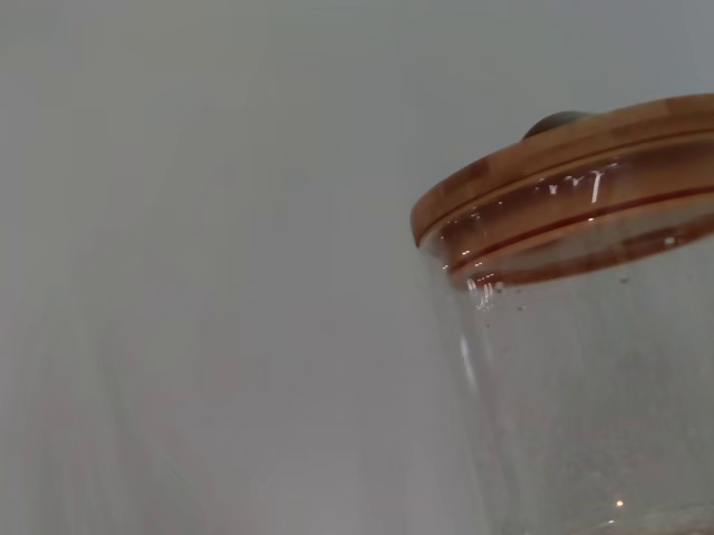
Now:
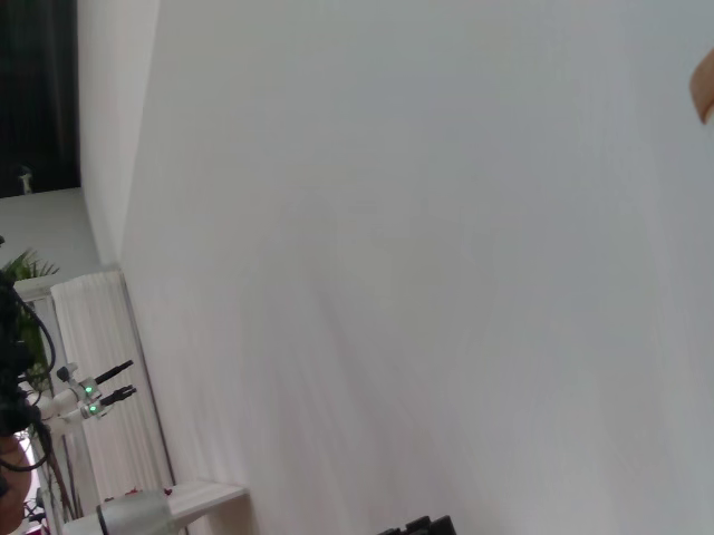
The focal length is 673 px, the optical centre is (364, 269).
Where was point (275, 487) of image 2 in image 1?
out of view
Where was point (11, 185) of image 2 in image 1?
out of view
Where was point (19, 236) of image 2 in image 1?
out of view
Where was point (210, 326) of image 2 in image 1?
out of view
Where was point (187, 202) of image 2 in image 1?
out of view
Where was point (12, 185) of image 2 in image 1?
out of view
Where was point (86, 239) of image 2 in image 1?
out of view
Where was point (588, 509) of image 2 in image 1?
out of view
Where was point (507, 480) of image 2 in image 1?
out of view
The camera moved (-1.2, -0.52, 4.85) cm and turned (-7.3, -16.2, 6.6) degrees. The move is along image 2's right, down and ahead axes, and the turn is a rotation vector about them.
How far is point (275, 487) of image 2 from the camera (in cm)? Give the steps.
Same point in image 1: out of view, so can't triangulate
Depth ≈ 168.6 cm
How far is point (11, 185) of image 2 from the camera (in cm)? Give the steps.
Same point in image 1: out of view, so can't triangulate
Depth ≈ 500.7 cm
